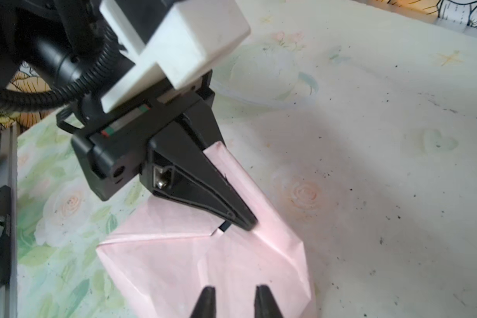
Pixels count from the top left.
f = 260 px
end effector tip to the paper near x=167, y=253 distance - 87 mm.
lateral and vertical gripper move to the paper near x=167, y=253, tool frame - Left: 41 mm, then down: 44 mm.
